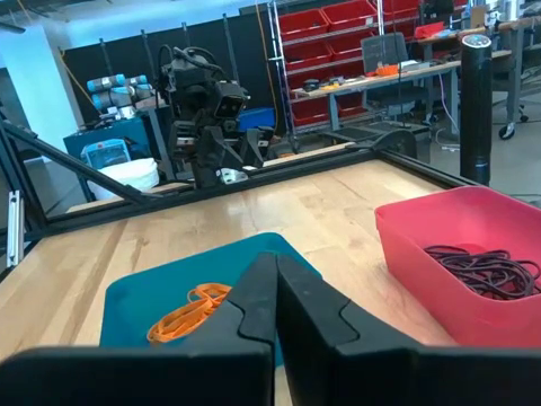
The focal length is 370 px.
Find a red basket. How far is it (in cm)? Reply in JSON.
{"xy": [303, 24], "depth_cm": 348.0}
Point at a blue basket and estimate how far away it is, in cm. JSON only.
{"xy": [148, 293], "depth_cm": 37.9}
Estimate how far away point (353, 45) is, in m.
3.524
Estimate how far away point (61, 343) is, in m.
0.403
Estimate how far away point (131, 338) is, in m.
0.363
